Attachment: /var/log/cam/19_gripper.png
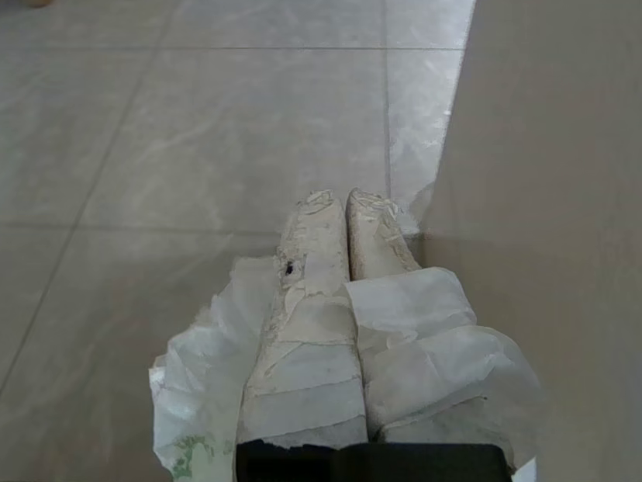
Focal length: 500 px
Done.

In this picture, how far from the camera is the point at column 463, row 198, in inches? 23.9 inches.
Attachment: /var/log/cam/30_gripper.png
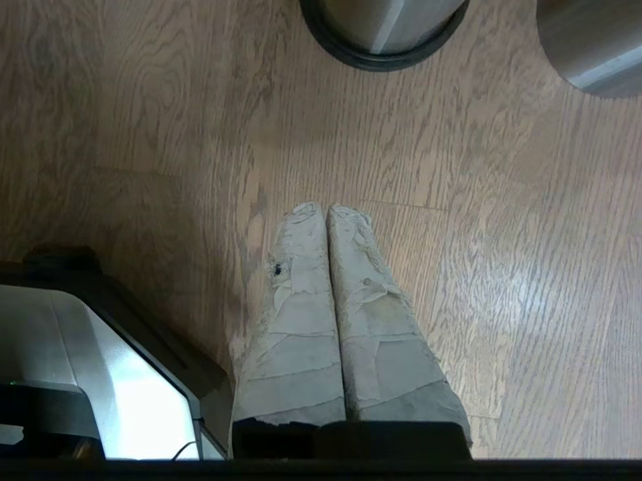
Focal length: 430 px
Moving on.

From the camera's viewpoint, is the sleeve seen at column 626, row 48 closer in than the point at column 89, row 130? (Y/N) Y.
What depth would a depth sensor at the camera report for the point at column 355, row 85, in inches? 24.1 inches.
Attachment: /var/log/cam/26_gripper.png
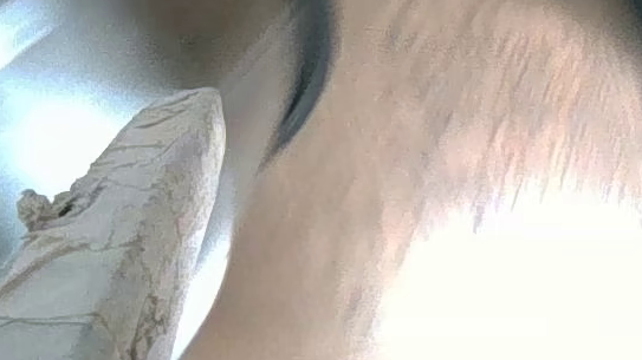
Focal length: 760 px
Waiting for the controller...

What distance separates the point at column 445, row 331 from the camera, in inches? 23.5 inches.
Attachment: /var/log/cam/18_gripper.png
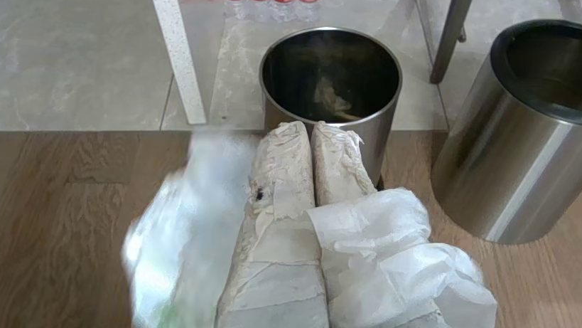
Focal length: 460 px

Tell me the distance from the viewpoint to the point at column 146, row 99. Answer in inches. 40.8 inches.
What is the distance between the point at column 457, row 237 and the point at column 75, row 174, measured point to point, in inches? 29.6 inches.
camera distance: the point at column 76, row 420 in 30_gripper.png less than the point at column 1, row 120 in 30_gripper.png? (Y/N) Y.
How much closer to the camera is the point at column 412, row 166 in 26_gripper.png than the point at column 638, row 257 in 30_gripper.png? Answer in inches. 4.2 inches.
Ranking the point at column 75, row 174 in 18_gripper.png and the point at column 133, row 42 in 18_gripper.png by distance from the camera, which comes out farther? The point at column 133, row 42 in 18_gripper.png.
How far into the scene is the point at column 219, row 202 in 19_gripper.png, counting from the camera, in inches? 39.0 inches.
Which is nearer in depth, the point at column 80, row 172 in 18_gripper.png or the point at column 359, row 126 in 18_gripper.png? The point at column 359, row 126 in 18_gripper.png.
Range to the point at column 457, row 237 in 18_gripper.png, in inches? 32.7 inches.
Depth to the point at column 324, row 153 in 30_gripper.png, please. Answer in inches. 24.4 inches.
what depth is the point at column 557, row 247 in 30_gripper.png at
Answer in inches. 25.7 inches.
